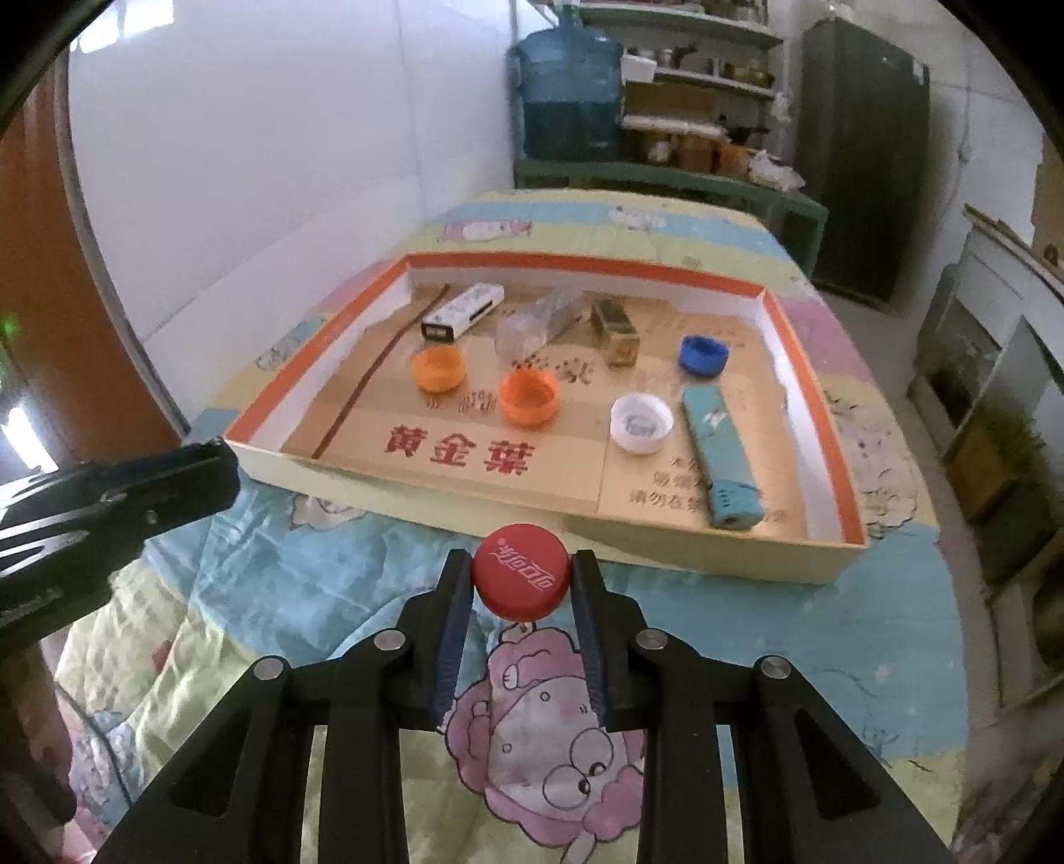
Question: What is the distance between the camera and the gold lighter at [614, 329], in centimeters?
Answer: 22.5cm

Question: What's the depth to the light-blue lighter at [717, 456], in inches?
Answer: 6.9in

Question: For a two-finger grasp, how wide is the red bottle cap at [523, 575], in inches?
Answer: 1.1in

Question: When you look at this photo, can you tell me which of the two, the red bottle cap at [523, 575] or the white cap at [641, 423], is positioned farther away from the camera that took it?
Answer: the white cap

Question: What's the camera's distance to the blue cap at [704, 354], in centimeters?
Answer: 22.1cm

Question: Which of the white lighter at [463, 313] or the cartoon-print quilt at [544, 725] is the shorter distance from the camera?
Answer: the cartoon-print quilt

